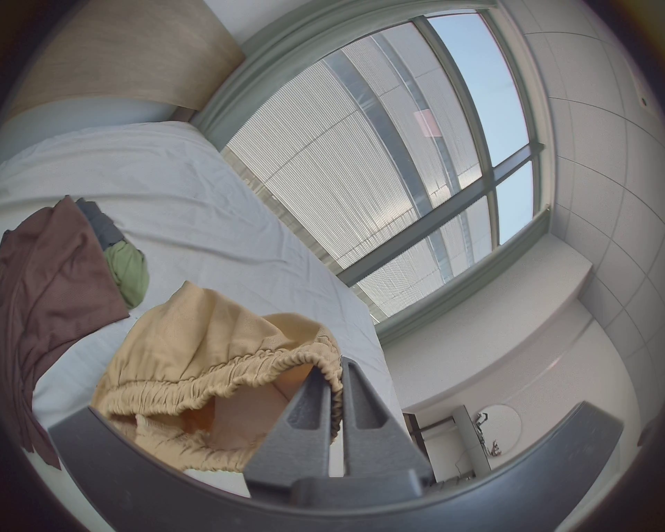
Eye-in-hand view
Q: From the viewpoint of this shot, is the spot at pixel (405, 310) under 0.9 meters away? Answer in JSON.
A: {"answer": false}
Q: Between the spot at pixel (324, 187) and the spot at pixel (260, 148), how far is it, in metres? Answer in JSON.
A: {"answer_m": 0.482}
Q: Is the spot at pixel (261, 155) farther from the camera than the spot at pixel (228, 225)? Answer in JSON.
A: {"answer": true}
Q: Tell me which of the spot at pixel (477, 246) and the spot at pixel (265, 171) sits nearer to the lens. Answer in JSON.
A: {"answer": "spot at pixel (265, 171)"}
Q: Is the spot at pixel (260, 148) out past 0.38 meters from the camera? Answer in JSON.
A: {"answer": true}
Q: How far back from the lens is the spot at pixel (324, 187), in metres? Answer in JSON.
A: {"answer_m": 1.158}
